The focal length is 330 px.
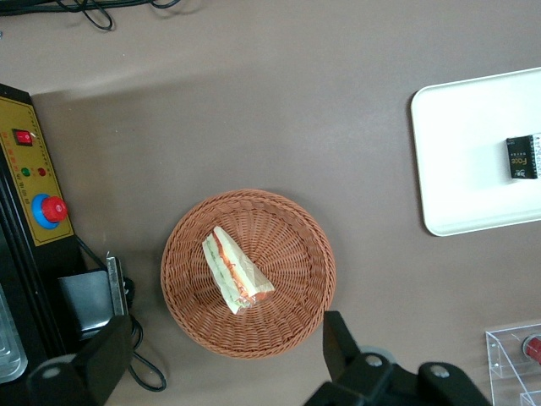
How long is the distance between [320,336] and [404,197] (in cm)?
30.1

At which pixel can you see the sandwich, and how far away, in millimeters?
(236, 272), 501 millimeters

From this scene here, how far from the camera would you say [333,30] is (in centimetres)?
55.7

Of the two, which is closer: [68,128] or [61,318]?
[61,318]

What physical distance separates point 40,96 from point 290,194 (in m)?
0.468

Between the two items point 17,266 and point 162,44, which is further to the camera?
point 162,44

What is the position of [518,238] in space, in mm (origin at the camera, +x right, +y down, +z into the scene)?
(452, 58, 599)

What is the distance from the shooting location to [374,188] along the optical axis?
0.588 meters

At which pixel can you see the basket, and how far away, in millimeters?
(292, 313), 594 millimeters

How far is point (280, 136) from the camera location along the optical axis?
577 mm

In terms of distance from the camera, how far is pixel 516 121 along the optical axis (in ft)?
1.879

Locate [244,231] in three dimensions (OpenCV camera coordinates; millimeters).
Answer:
(-50, 42, 579)

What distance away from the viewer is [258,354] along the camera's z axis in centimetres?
56.3

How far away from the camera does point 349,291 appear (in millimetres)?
609

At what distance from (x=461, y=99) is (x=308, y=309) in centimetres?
45.5

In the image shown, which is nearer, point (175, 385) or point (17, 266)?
point (17, 266)

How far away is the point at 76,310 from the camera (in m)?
0.539

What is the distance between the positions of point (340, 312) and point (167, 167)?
0.413m

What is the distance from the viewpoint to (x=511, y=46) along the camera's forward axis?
560 mm
